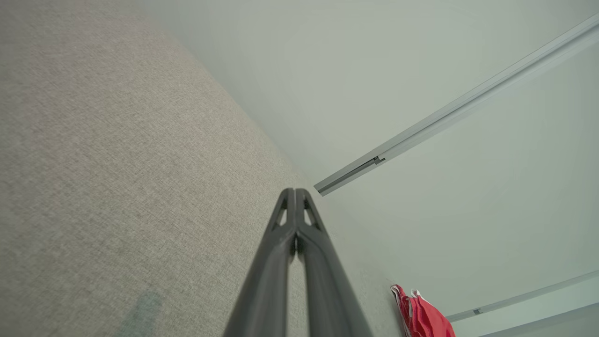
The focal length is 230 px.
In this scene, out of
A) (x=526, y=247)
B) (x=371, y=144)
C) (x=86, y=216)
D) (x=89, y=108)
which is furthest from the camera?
(x=526, y=247)

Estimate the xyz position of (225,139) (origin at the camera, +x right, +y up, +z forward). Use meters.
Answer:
(-0.102, 0.055, 0.313)

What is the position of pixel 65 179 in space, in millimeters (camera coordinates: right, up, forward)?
(-155, 0, 145)

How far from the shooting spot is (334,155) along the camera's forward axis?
0.779m

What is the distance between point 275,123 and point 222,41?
0.880 ft

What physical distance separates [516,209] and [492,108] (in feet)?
1.466

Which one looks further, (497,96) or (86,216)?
(497,96)

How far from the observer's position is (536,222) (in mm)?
862

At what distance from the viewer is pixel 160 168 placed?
206 millimetres

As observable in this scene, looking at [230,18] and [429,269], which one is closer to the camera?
[230,18]

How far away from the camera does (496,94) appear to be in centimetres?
66.7

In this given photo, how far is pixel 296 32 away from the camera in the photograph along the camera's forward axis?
0.608 m

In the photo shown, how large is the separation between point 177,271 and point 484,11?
85.0cm

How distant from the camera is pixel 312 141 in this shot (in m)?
0.758

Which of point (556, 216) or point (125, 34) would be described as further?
point (556, 216)

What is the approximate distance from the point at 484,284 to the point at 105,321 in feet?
4.342

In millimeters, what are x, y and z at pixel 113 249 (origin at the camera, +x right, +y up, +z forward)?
(-123, -46, 147)

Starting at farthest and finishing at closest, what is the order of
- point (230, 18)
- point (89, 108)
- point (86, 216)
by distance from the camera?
1. point (230, 18)
2. point (89, 108)
3. point (86, 216)

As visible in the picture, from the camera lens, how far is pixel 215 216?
0.225 metres

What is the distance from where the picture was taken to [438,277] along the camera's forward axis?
1.052 metres

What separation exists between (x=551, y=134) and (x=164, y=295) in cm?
100.9

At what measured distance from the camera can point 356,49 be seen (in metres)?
0.622

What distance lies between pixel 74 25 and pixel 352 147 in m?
0.681
